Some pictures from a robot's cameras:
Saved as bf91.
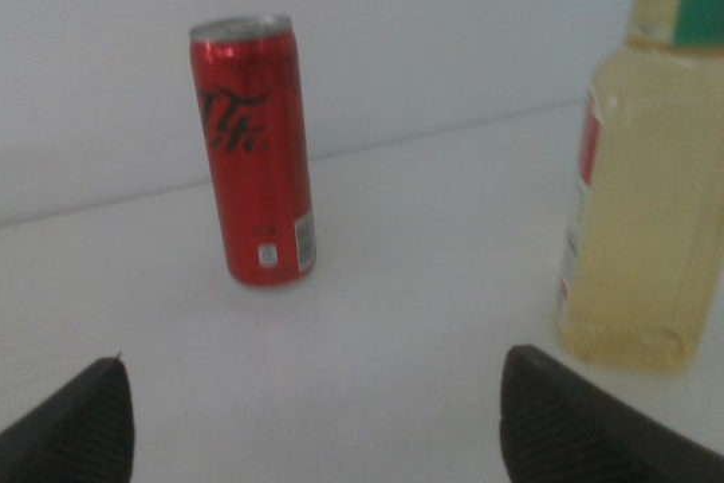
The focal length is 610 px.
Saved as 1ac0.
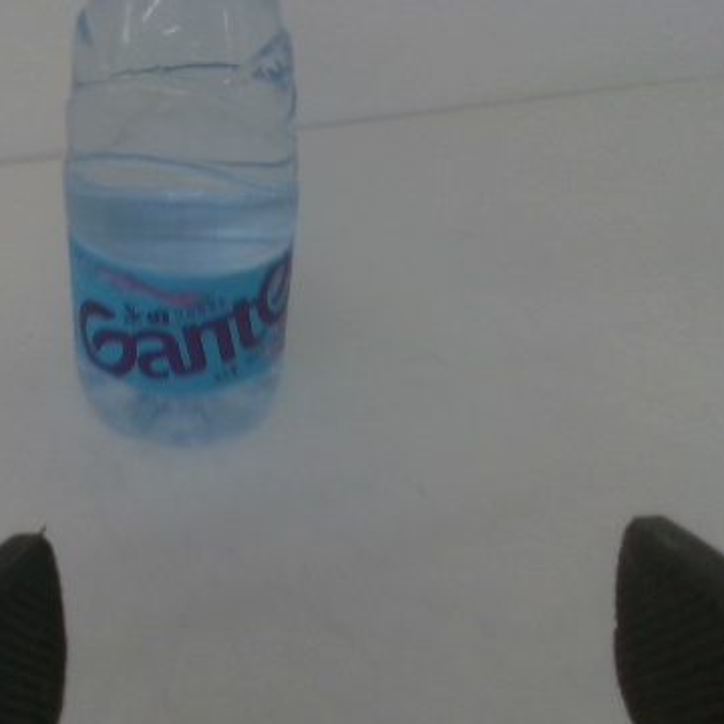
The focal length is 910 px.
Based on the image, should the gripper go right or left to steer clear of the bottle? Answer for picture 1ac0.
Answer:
right
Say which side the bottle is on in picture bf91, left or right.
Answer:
right
